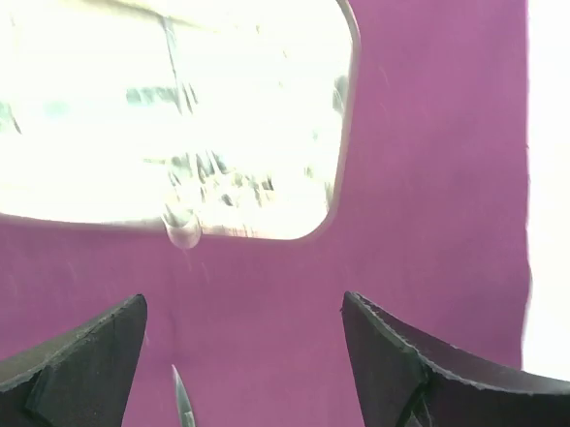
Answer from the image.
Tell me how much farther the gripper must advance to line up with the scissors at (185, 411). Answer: roughly 0.8 cm
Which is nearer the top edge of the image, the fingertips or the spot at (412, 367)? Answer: the fingertips
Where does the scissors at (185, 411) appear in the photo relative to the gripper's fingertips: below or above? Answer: below
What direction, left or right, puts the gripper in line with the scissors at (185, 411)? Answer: left
